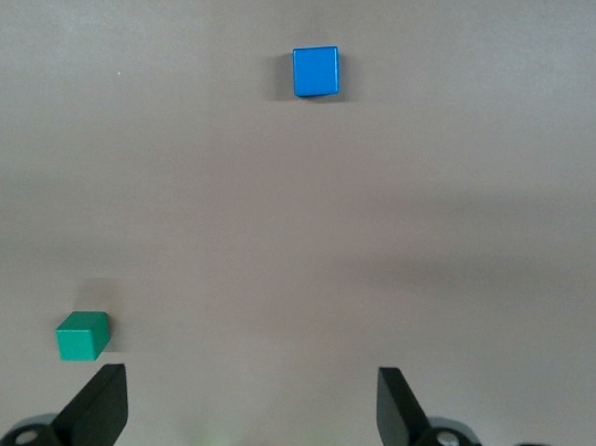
[request] Which one is closer to the lens, the spot at pixel <178, 385> or the spot at pixel <535, 115>, in this image?
[reply] the spot at pixel <535, 115>
[request] Which one is closer up, the spot at pixel <506, 429> or the spot at pixel <429, 39>?
[reply] the spot at pixel <429, 39>
[request] Is the spot at pixel <566, 266> more than 18 inches from where the picture was taken? (Y/N)
[reply] Y
